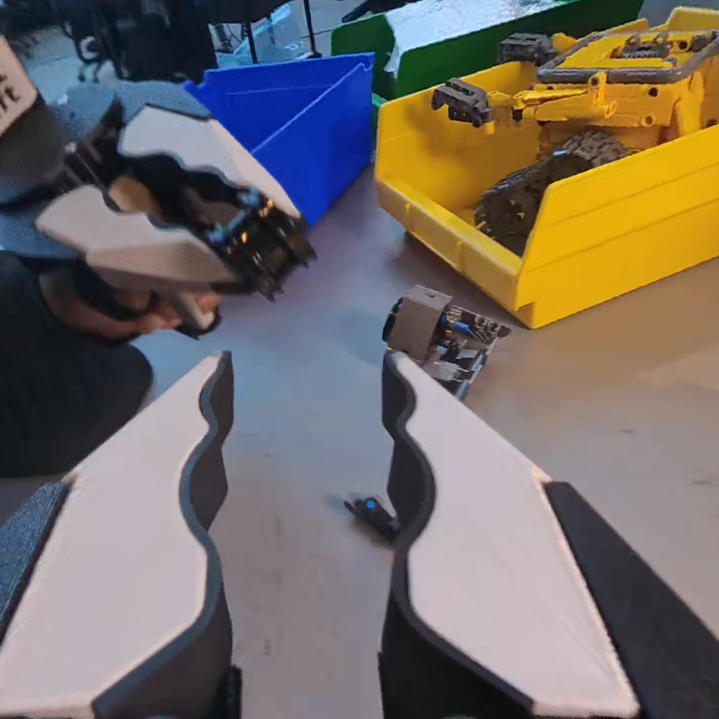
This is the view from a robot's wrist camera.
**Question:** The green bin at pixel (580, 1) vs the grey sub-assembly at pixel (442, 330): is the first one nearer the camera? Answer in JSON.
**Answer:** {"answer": false}

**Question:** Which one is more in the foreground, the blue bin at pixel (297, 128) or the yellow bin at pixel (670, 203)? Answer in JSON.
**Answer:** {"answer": "yellow bin"}

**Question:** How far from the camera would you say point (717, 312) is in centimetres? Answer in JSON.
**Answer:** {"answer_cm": 38.1}

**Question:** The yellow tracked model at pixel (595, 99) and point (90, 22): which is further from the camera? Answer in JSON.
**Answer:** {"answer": "point (90, 22)"}

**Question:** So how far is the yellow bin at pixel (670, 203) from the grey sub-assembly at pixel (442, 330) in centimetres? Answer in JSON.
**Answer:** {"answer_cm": 15.1}

